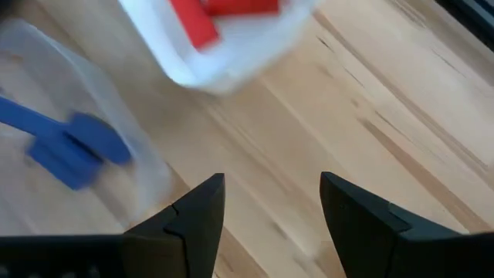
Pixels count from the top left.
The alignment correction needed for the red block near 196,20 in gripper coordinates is 7.0 centimetres left and 8.1 centimetres up.
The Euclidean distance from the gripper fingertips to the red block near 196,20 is 22.3 centimetres.
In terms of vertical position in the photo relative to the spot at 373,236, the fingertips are further up.
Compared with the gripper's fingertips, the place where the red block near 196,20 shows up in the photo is higher.
